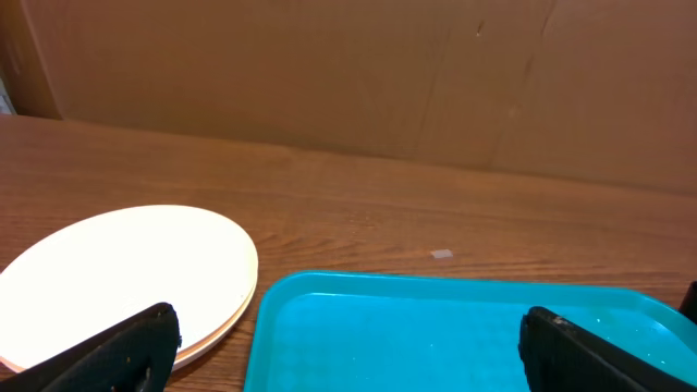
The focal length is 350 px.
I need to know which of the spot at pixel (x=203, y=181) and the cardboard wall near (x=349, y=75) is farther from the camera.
the cardboard wall near (x=349, y=75)
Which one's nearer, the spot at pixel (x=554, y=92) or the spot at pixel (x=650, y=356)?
the spot at pixel (x=650, y=356)
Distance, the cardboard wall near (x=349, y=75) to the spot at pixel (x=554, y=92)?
33.9 centimeters
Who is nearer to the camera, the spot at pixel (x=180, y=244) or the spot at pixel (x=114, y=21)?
the spot at pixel (x=180, y=244)
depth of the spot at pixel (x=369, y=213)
46.3 centimeters
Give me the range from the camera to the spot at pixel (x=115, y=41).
53.0 centimeters
